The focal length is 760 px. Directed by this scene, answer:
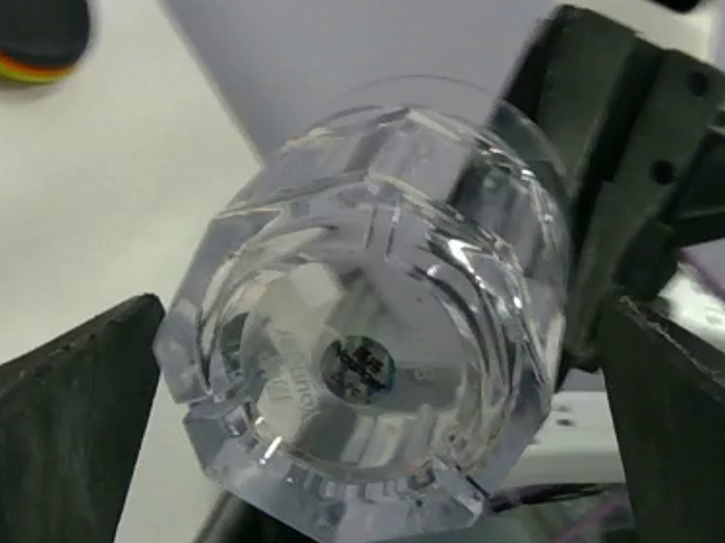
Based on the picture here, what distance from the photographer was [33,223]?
0.468 meters

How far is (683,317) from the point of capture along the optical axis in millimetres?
393

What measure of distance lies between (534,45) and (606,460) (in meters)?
0.332

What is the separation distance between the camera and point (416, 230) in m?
0.125

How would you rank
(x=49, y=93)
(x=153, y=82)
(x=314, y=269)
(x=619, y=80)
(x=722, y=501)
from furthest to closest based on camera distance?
(x=153, y=82) → (x=49, y=93) → (x=619, y=80) → (x=314, y=269) → (x=722, y=501)

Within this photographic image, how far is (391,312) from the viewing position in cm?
13.1

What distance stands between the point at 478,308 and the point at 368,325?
0.065 feet

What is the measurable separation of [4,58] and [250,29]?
291 mm

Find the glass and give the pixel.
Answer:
(366, 335)

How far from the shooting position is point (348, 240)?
127 mm

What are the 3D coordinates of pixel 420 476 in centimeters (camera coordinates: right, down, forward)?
(1.1, 3.7, 14.0)

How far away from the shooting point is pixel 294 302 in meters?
0.134

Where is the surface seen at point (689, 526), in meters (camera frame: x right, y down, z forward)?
(0.045, 0.035, 0.102)

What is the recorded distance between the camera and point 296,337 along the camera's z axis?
0.449ft

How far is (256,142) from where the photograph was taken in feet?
2.497

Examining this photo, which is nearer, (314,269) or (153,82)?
(314,269)

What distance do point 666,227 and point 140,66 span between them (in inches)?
19.43
